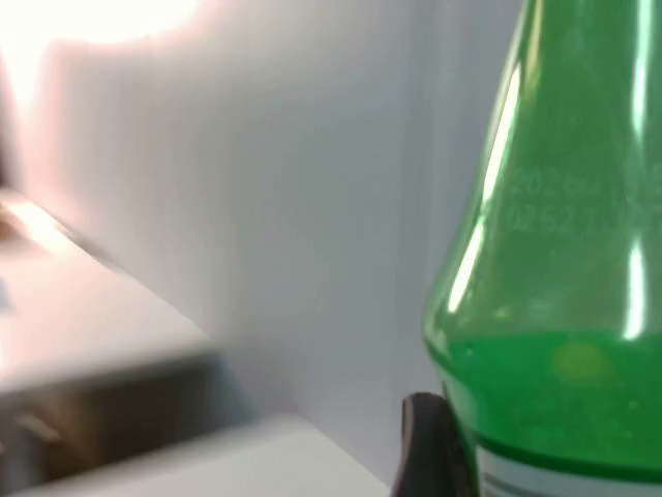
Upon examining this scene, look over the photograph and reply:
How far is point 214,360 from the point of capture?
1.27 m

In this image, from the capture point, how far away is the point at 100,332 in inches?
51.22

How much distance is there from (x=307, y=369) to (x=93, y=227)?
1.09 meters

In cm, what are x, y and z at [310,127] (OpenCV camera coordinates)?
(-2.6, -19.0, 86.2)

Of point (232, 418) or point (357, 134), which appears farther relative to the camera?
point (232, 418)

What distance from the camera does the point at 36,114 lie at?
2031 millimetres

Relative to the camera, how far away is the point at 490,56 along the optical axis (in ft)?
1.99

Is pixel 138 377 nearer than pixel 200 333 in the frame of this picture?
Yes

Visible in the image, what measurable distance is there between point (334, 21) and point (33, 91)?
156.7 cm

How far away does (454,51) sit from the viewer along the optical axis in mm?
641

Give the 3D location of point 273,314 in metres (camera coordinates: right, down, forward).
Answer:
(-0.092, 0.078, 1.025)

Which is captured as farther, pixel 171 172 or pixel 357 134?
pixel 171 172

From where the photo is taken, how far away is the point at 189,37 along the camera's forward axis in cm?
110.6

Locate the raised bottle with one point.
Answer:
[560, 311]

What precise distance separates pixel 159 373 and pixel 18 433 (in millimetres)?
258

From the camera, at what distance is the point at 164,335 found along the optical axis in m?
1.31

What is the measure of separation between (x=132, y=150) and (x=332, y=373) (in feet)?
2.66

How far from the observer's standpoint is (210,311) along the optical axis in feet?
4.09
